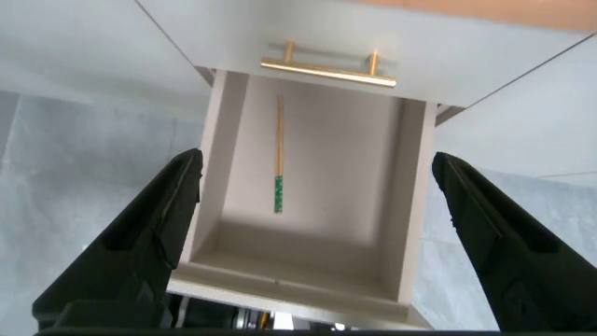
depth to the green-tipped chopstick at x=278, y=153 = 606 millimeters
which farther the drawer at x=354, y=195 or the spot at x=186, y=145 = the spot at x=186, y=145
depth at the spot at x=446, y=237 = 906 millimeters
more remote of the spot at x=237, y=268 and the spot at x=442, y=308 = the spot at x=442, y=308
